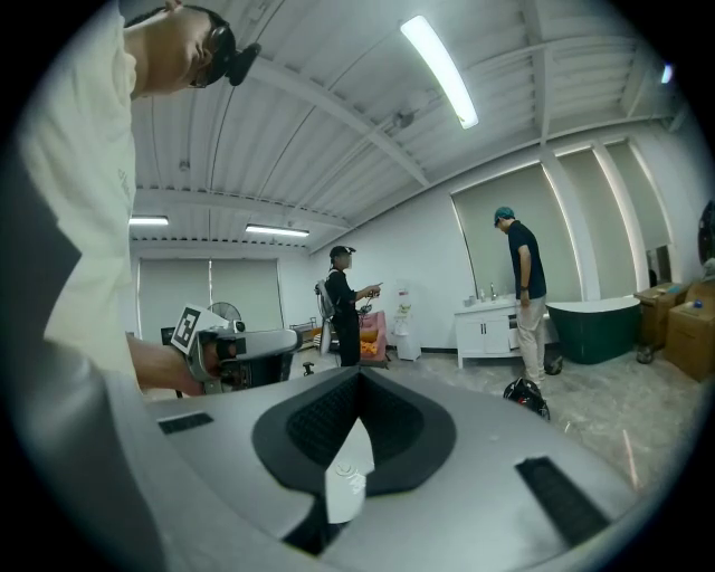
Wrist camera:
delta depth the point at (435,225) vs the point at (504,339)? roughly 1.2m
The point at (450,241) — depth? roughly 2.6m
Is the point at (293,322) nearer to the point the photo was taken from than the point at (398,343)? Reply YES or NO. NO
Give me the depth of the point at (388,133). roughly 1.7m
